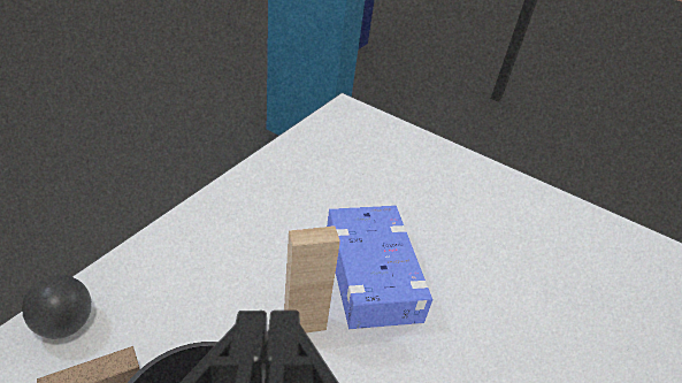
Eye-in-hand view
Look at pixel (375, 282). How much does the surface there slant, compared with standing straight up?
90°.
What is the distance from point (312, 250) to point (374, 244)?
5.2 in.
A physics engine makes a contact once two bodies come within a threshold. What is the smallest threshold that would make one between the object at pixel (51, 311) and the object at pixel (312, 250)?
6.8 in.
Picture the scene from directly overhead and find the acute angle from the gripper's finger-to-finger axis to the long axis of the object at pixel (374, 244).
82°.
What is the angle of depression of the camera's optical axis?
41°.
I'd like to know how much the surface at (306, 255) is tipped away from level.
90°.
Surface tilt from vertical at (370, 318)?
0°.
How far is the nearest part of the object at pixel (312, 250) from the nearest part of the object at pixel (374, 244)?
0.8 in.
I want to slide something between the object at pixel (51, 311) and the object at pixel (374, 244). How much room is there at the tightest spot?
9.2 in.
